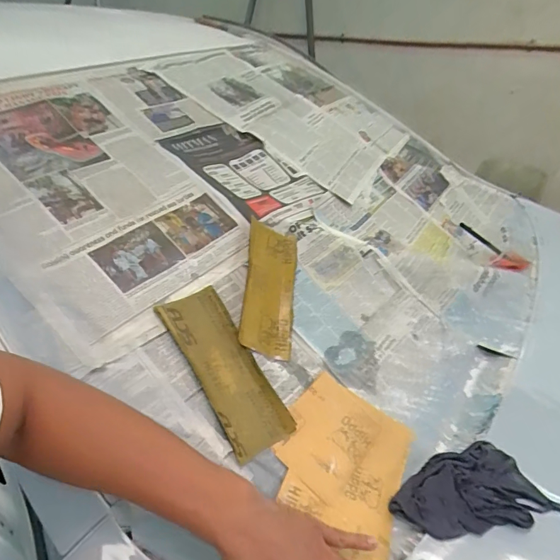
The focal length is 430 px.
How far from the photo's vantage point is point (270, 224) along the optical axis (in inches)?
28.05

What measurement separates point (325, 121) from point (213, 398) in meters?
0.764

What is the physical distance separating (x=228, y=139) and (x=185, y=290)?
38.5 cm

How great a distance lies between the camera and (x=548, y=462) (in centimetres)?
59.3

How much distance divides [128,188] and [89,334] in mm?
250

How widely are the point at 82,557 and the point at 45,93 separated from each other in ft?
2.310

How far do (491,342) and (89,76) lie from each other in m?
0.884

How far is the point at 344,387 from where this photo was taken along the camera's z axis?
61.9cm

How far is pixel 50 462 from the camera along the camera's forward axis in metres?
0.361

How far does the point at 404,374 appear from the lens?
2.237ft

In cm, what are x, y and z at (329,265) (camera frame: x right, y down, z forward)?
(8.5, -2.4, 73.7)

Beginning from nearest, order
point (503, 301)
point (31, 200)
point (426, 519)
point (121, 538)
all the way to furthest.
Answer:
point (121, 538), point (426, 519), point (31, 200), point (503, 301)

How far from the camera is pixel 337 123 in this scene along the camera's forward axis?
1066 mm

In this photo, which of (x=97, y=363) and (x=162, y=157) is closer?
(x=97, y=363)

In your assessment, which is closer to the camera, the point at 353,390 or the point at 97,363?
the point at 97,363

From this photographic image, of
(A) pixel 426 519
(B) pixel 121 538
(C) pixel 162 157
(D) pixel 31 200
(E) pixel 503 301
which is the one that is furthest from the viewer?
(E) pixel 503 301

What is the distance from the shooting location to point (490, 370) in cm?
73.0

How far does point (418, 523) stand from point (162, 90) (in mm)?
839

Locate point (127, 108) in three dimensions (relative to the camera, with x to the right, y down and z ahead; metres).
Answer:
(-0.280, -0.314, 0.789)

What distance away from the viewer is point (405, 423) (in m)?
0.628

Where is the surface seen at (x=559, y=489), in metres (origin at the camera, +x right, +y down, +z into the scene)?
(0.368, 0.276, 0.571)

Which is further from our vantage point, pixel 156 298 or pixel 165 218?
pixel 165 218

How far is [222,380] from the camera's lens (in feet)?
1.816
